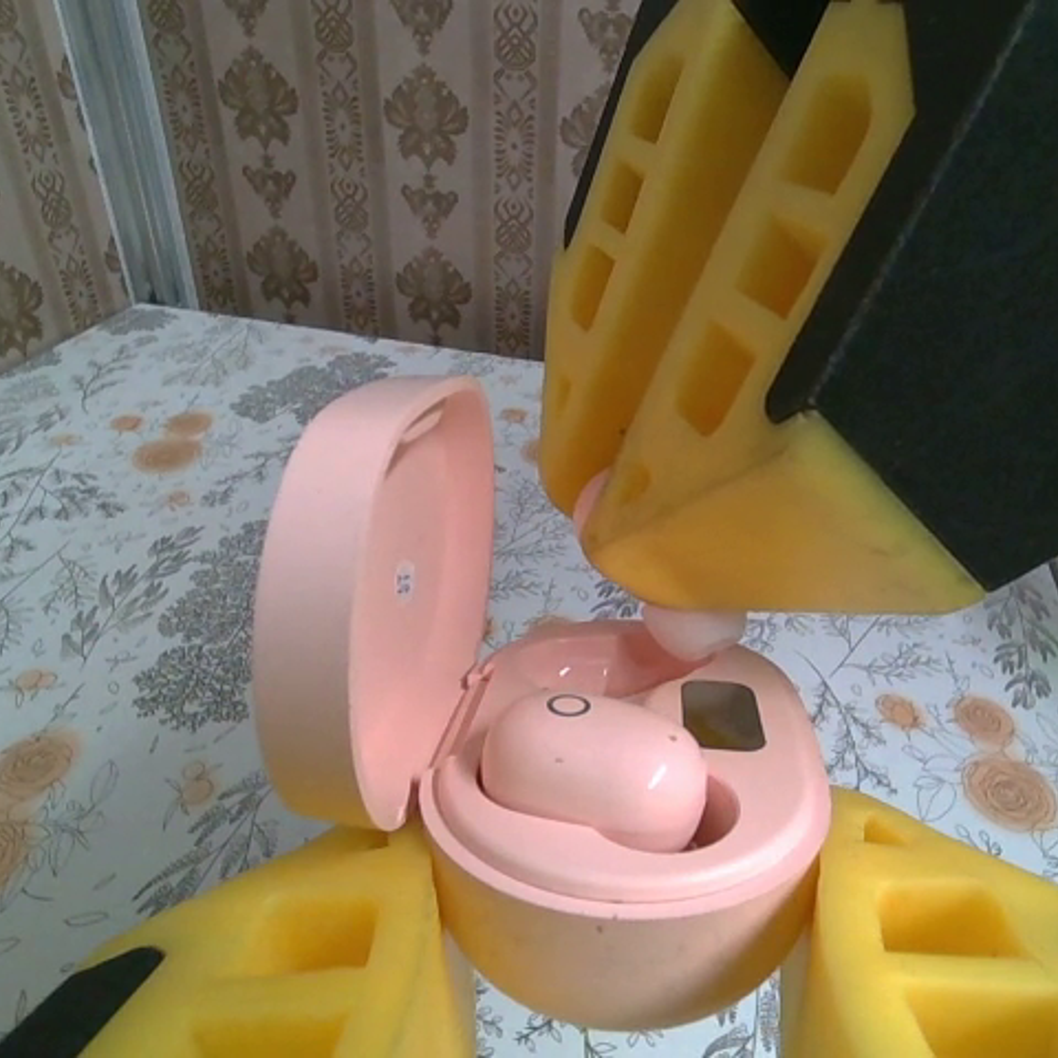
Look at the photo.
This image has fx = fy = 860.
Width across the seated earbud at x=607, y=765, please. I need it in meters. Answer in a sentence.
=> To grasp the seated earbud at x=607, y=765, the gripper must open about 0.012 meters.
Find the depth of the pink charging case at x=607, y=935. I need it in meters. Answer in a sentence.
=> Looking through the camera, the pink charging case at x=607, y=935 is about 0.068 meters away.
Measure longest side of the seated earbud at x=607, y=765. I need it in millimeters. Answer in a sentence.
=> The actual length of the seated earbud at x=607, y=765 is close to 21 millimeters.
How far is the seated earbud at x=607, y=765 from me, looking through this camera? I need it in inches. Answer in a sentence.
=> Looking through the camera, the seated earbud at x=607, y=765 is about 2.9 inches away.
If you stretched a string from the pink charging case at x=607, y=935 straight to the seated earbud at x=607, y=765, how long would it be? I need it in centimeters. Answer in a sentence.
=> A string stretched from the pink charging case at x=607, y=935 to the seated earbud at x=607, y=765 would measure 1.4 centimeters.
